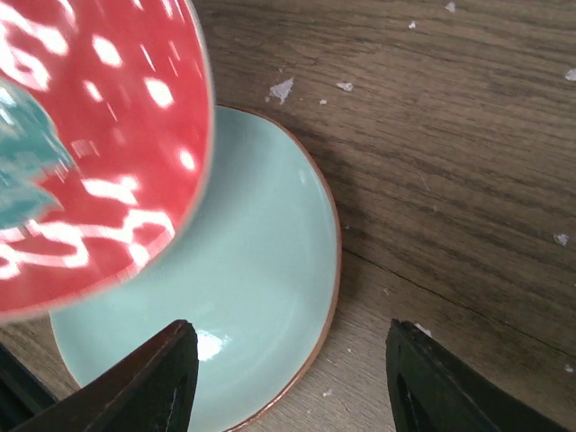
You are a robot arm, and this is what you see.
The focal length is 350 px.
Q: Please tell me the depth of the plate @ column 256, row 270 as seen from the camera. In cm, please. Round it. Don't use digits.
A: twenty centimetres
Q: Based on this photo, what's the distance between the spot at column 394, row 150 and the plate @ column 256, row 270, in cm? Round it. Don't use digits.
A: ten centimetres
Q: What's the range from the camera to the spot at column 45, row 255, in cm? Round it. Don't use digits.
A: seventeen centimetres
Q: The spot at column 324, row 319 further away than the spot at column 220, row 233?
A: nope
Q: Quick one: the spot at column 184, row 284 or the spot at column 565, row 186, which is farther out from the camera?
A: the spot at column 184, row 284
